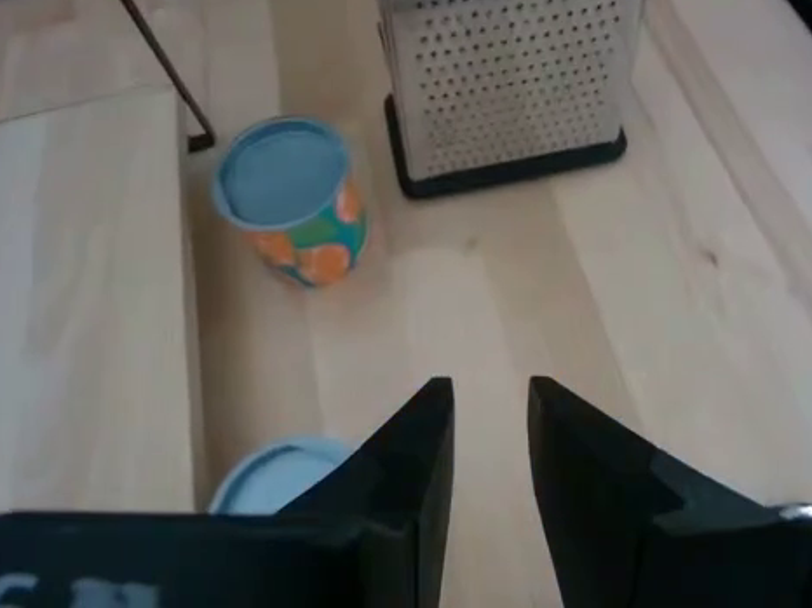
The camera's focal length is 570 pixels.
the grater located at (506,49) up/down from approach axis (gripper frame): Up 7.5 cm
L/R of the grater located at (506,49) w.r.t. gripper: Right
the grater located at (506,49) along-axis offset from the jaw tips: 17.3 cm
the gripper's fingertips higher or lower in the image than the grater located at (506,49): Lower
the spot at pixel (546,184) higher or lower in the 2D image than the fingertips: Higher
